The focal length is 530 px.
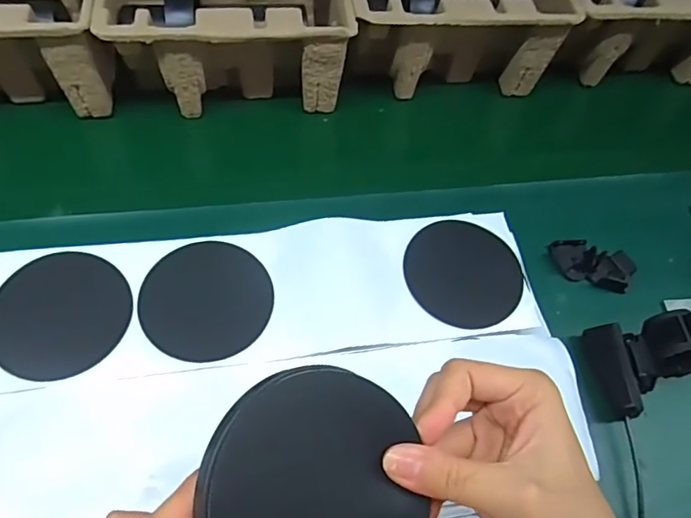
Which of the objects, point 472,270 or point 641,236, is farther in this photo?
point 641,236

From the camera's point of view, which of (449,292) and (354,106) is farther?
(354,106)

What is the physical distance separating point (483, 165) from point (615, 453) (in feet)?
1.182

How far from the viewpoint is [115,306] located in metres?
0.381

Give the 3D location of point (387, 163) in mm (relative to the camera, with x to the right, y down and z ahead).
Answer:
(51, -116, 647)

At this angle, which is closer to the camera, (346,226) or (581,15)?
(346,226)

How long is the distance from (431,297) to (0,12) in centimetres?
42.0

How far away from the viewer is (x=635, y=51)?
2.027 feet

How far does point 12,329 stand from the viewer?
36.8 cm

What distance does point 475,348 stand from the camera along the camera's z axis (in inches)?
15.65

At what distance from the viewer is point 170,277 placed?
1.306ft

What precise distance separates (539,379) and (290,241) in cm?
23.1

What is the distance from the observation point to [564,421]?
24.4 cm

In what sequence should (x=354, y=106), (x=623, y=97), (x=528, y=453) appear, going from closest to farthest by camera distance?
(x=528, y=453) → (x=354, y=106) → (x=623, y=97)

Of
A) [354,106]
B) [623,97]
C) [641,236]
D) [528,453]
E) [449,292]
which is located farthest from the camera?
[623,97]

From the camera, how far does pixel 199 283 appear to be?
0.397 metres

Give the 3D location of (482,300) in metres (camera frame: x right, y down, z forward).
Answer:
(0.106, 0.032, 0.413)

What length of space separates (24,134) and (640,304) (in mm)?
614

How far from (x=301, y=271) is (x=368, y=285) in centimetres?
5.3

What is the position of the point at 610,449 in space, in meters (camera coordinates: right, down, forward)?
(0.212, 0.152, 0.424)

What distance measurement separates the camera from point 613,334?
1.391 feet

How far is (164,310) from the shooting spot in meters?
0.383

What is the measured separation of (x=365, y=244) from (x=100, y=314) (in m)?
0.201
